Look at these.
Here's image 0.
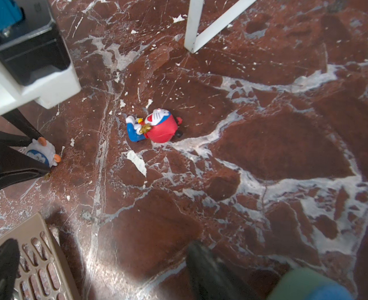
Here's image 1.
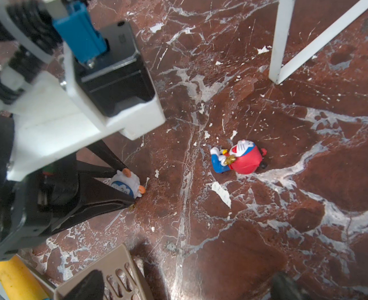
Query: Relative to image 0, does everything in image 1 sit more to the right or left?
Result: right
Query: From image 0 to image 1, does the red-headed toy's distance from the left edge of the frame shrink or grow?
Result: grow
